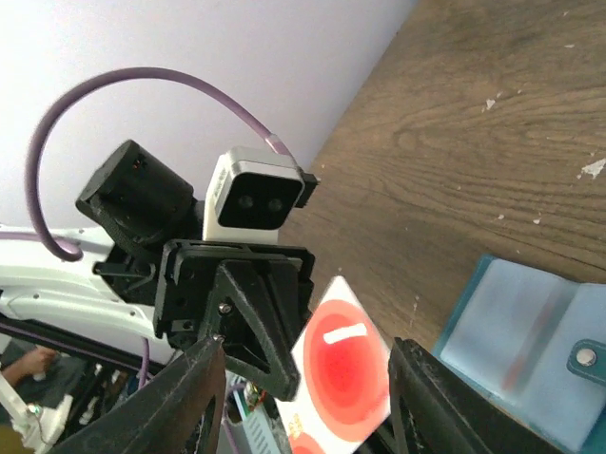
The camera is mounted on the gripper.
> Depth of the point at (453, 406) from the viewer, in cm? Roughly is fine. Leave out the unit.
7
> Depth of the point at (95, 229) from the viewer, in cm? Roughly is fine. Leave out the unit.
34
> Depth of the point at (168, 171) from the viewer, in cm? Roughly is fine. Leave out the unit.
28
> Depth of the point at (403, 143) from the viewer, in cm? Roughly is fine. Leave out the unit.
52
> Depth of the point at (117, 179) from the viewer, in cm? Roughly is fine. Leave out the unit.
25
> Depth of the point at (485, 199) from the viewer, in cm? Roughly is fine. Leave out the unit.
37
